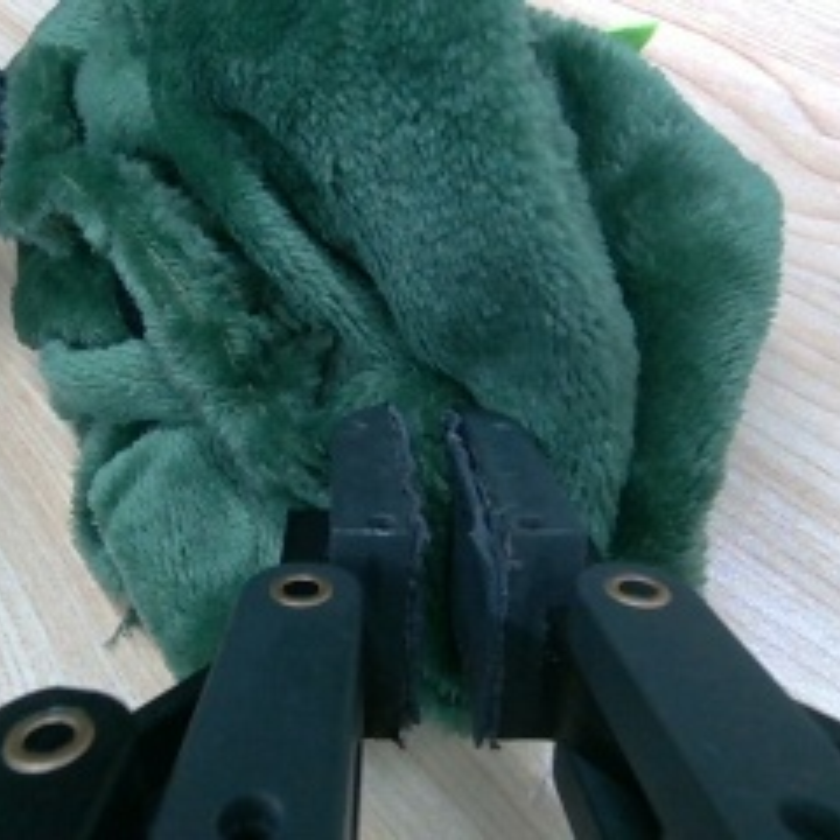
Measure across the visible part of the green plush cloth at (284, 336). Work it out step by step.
Physical size ≈ 12.6 cm
Edge pixels: (22, 336), (761, 336)
Size in the image = 761 - 22 = 739 px
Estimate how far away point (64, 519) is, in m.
0.154
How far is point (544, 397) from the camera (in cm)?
9.2
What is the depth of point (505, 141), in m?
0.090
